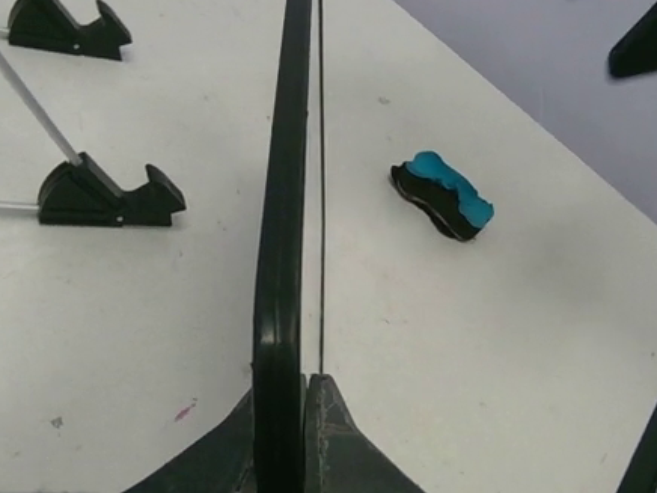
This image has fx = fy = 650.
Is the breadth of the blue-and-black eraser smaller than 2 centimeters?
no
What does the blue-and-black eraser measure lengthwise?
roughly 7.1 centimeters
